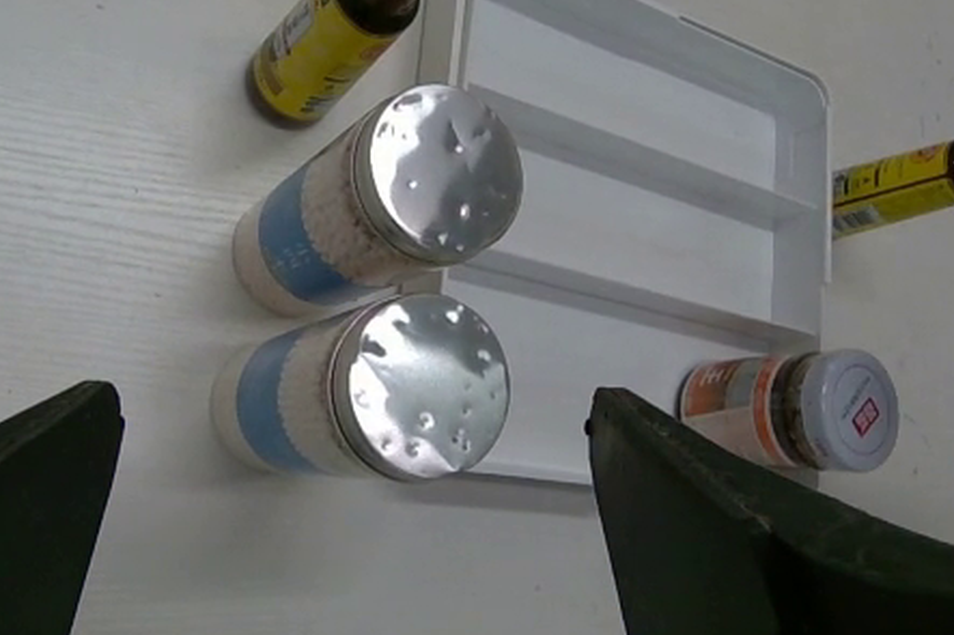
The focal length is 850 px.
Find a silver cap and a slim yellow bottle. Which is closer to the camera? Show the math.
Silver cap: pixel (423, 377), depth ≈ 25.4 cm
Slim yellow bottle: pixel (360, 5), depth ≈ 31.2 cm
Comparison: 25.4 < 31.2
Answer: silver cap
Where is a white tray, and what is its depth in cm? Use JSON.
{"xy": [666, 248], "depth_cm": 50.0}
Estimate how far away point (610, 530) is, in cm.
13.6
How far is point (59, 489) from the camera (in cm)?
12.5
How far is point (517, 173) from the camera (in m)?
0.282
